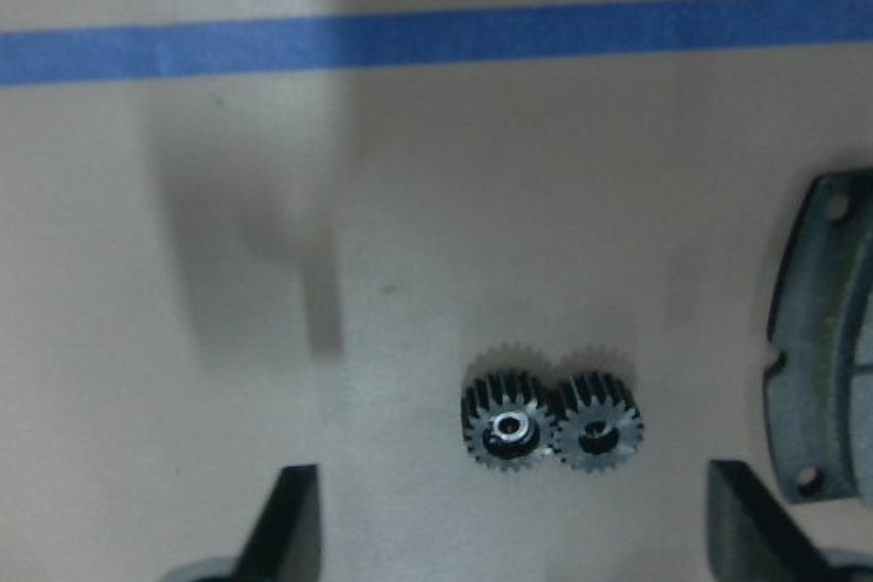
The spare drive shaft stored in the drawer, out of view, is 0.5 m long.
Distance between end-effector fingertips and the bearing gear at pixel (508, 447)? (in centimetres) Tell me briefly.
The bearing gear at pixel (508, 447) sits 1.8 centimeters from the gripper's fingertips.
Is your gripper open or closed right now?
Your gripper is open, with its two fingers spread wide apart.
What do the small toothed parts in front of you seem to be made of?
They seem to be made of dark grey metal.
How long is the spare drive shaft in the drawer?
0.5 m
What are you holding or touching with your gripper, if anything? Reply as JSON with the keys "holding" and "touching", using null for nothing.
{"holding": null, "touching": null}
